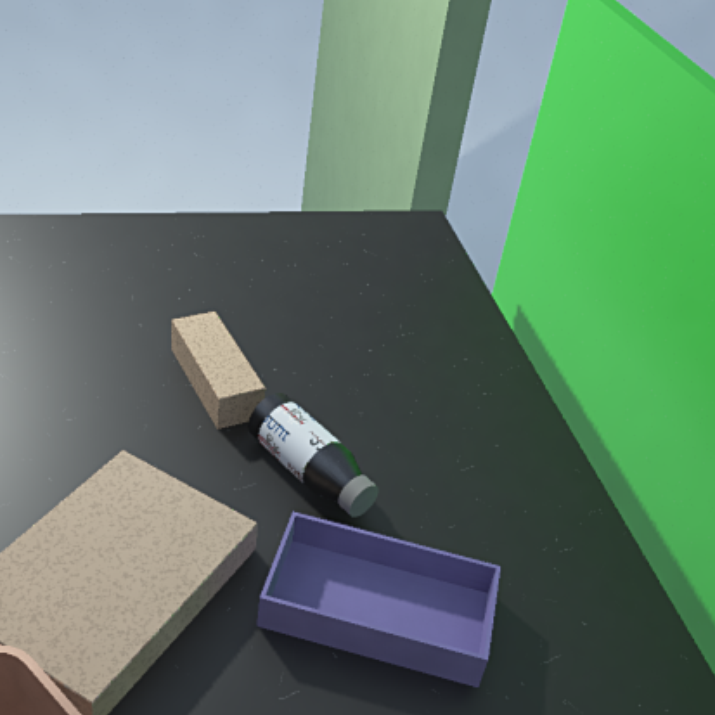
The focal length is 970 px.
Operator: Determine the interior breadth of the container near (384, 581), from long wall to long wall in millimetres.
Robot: 76 mm
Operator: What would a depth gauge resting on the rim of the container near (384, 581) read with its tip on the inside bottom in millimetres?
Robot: 28 mm
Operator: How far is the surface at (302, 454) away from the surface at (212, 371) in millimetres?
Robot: 122 mm
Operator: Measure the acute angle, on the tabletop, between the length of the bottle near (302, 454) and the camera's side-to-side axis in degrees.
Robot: 48 degrees
